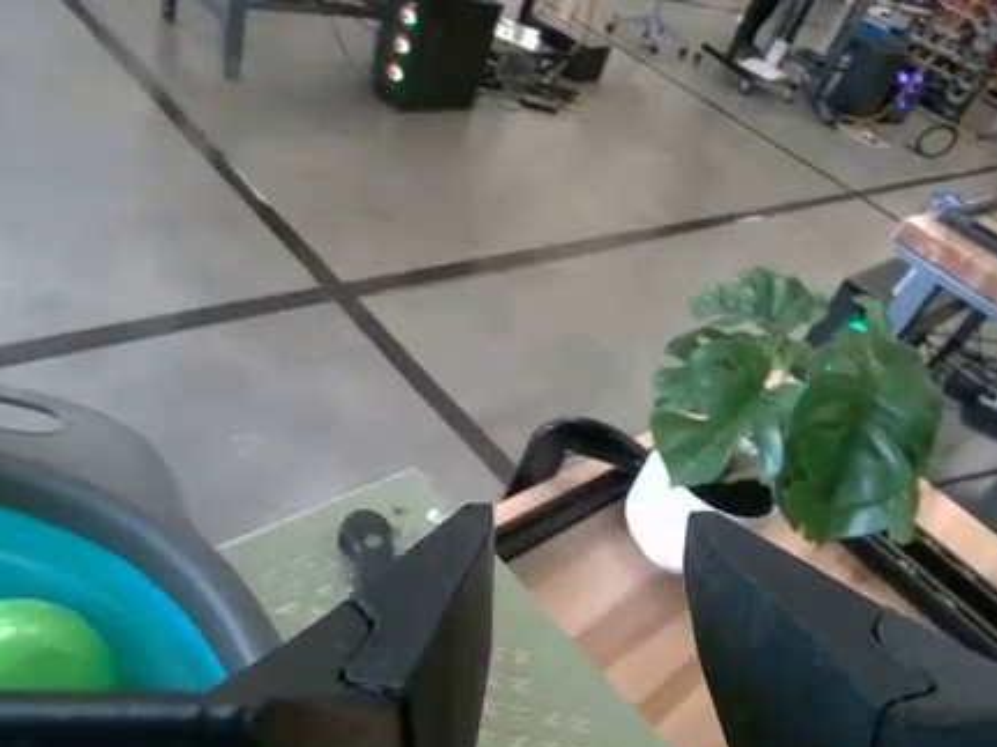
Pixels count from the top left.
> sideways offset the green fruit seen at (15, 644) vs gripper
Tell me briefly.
Something like 122mm to the left.
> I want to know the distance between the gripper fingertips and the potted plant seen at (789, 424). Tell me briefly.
Something like 322mm.
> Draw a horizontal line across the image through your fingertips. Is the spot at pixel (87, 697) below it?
Yes.
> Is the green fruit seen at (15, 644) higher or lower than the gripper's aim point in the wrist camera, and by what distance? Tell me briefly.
Estimate: 47mm down.
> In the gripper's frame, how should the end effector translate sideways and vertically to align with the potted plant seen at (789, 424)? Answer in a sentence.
The gripper should go 134mm to the right and 83mm down.
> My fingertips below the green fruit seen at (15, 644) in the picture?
No.
